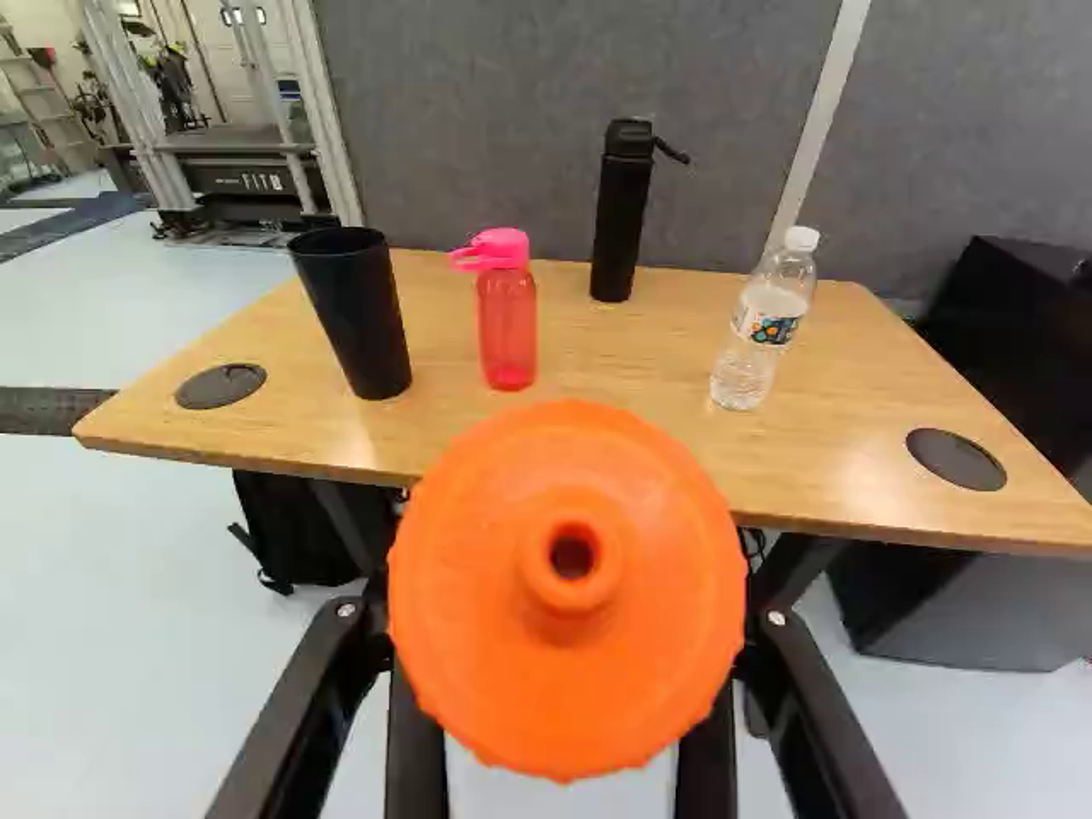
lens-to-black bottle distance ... 59.4 centimetres
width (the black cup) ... 7.7 centimetres
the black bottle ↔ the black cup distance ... 40.5 centimetres
